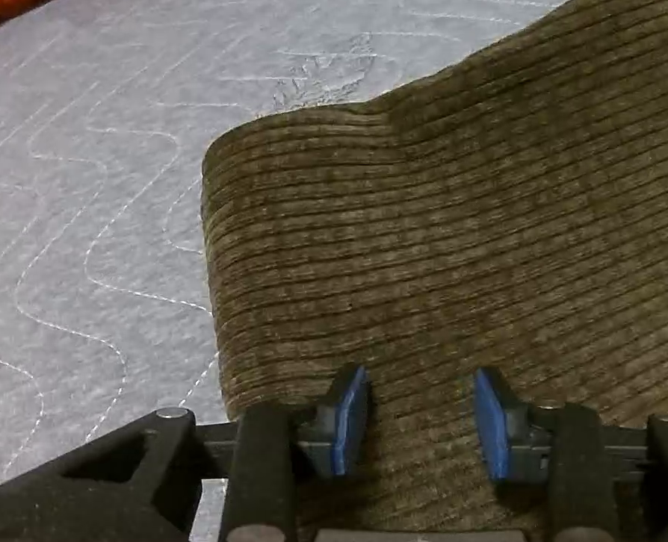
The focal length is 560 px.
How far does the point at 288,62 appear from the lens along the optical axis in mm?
398

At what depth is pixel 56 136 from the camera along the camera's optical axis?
0.403 metres

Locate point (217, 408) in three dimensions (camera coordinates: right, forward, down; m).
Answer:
(-0.054, 0.244, 0.062)

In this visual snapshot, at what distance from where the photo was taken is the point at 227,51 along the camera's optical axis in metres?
0.426

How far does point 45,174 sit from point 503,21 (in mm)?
371

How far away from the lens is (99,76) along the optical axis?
447mm

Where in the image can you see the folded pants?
[589,223]

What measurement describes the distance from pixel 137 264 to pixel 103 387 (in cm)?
7.6

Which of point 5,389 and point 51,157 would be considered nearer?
point 5,389

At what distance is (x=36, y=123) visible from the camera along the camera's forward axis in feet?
1.385

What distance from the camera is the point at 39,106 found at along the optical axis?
439 millimetres

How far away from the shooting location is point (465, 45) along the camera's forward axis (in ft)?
1.237

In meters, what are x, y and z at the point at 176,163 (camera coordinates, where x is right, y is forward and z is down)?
(-0.105, 0.351, -0.069)

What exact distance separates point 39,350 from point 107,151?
0.160m

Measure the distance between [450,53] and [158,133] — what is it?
0.217 meters

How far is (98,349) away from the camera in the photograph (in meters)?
0.275

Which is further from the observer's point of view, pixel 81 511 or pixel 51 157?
pixel 51 157
